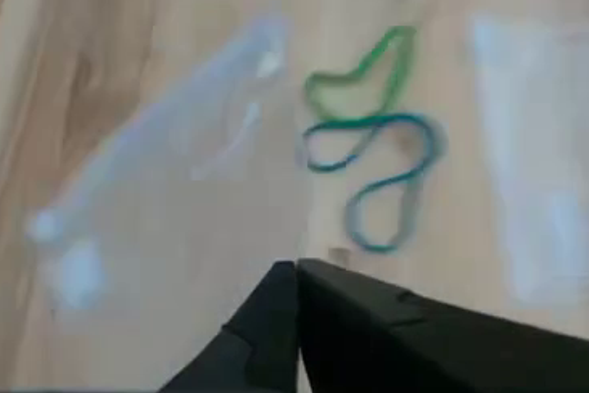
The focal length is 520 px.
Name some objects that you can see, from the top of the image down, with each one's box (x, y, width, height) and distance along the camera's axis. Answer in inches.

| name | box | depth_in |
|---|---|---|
| clear plastic bag | [29, 18, 280, 372] | 9.8 |
| green rubber band | [304, 26, 111, 95] | 11.0 |

